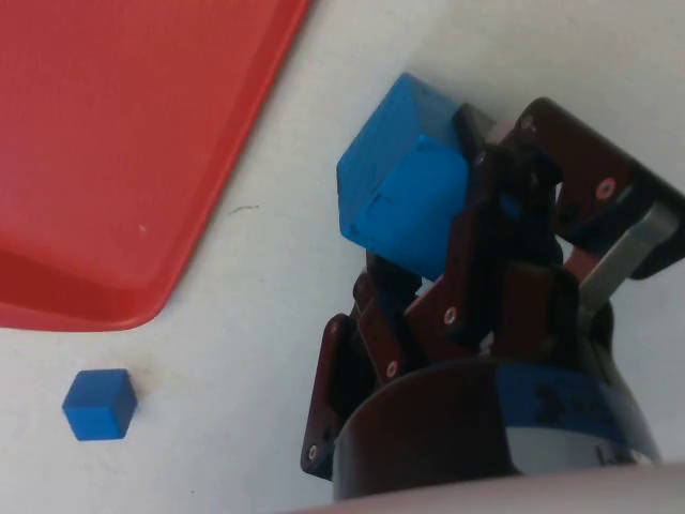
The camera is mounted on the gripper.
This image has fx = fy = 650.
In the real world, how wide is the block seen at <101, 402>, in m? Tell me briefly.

The block seen at <101, 402> measures 0.042 m across.

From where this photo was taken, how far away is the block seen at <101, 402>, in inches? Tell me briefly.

Seen from the camera, the block seen at <101, 402> lies at a depth of 14.2 in.

